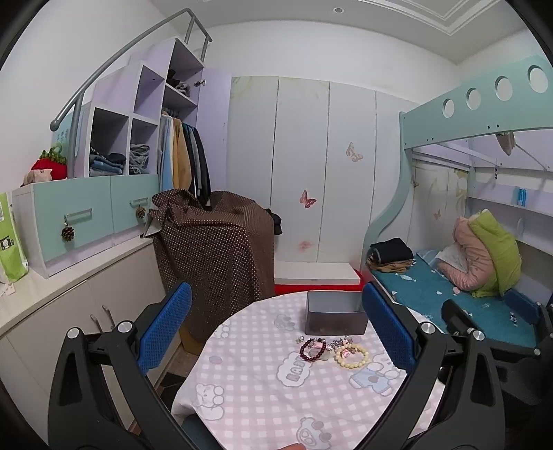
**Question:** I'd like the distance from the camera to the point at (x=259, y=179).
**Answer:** 155.4 cm

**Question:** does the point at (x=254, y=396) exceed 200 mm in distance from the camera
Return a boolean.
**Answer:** true

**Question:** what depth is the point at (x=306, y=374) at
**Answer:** 31.4 cm

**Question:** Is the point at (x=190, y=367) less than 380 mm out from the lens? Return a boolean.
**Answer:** false

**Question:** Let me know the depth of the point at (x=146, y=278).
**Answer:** 78.6 cm

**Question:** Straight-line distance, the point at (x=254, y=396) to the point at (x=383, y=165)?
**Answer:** 167.2 cm

